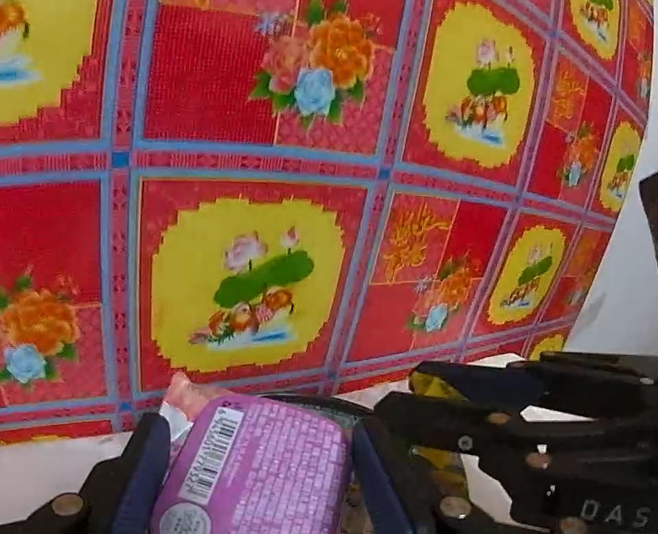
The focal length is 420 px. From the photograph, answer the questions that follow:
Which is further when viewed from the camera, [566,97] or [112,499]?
[566,97]

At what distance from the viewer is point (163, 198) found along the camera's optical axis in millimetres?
185

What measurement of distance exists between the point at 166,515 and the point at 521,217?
0.349 meters

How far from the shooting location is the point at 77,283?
17.8 centimetres

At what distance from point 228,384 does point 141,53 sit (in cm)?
19.9

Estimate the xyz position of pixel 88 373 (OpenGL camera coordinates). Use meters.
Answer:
(-0.132, -0.057, -0.200)

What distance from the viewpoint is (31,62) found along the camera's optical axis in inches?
4.94

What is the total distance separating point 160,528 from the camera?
0.080 m

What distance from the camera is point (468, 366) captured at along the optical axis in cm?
17.6

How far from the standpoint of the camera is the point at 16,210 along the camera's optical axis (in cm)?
14.8

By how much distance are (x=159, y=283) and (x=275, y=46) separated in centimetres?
13.3

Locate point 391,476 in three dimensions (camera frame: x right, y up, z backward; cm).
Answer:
(1.6, -4.7, -8.8)

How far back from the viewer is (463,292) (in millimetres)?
343

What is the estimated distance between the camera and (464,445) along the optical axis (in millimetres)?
125

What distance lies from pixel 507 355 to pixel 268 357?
0.266 meters

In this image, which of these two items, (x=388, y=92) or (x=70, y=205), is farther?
(x=388, y=92)

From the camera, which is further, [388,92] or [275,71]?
[388,92]
